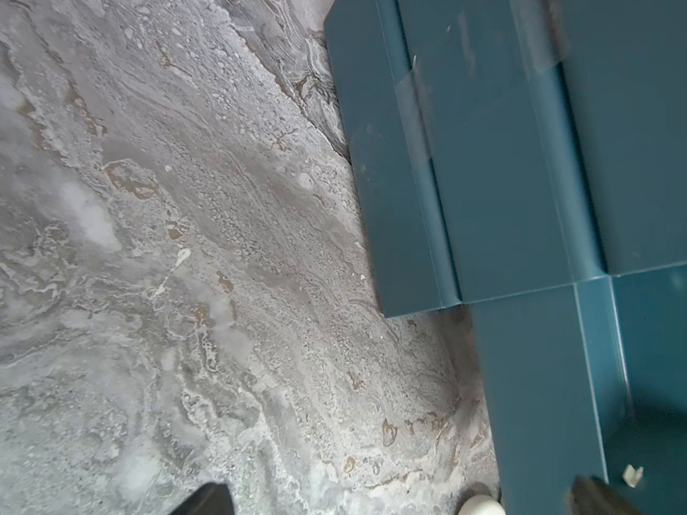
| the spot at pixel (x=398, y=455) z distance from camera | 0.230m. |
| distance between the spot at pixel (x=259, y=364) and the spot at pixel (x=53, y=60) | 0.165m. |
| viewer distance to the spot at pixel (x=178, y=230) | 0.204m. |
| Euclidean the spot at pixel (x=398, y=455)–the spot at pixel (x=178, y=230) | 0.185m. |
